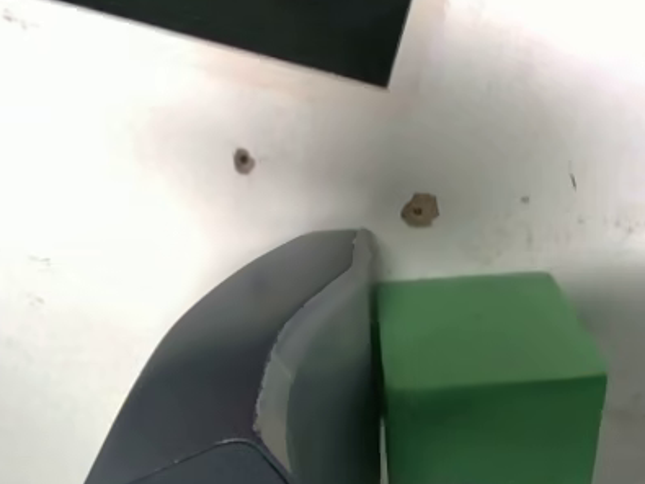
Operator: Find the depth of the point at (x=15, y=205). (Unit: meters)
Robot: 0.140 metres
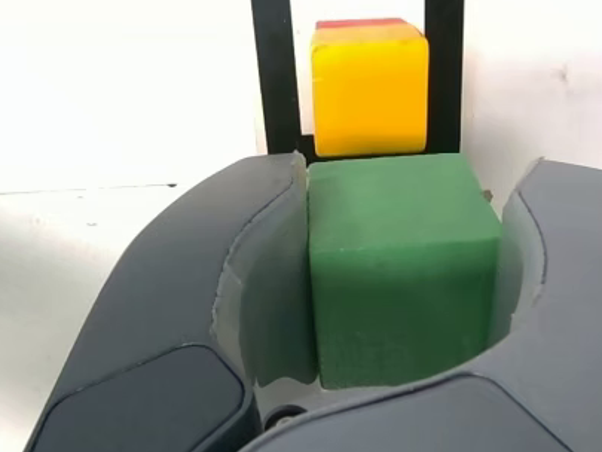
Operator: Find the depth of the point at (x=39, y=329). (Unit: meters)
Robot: 0.353 metres
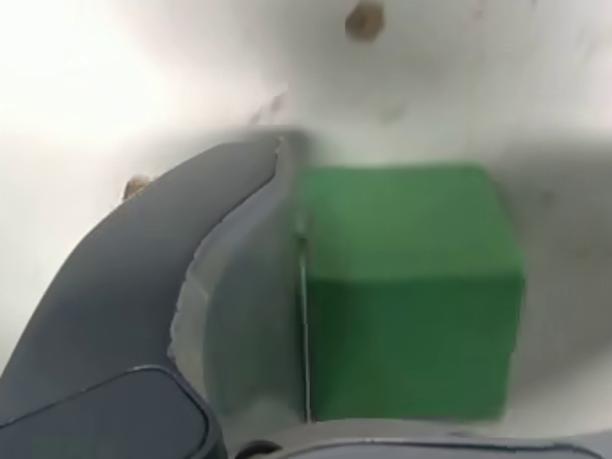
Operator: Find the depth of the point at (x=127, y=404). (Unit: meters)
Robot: 0.072 metres
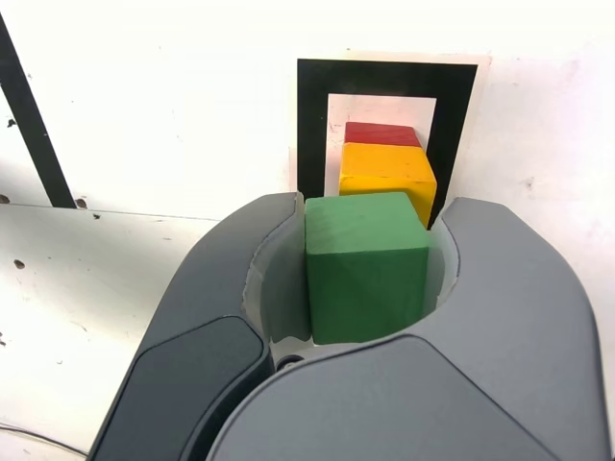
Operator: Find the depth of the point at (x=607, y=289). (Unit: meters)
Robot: 0.266 metres
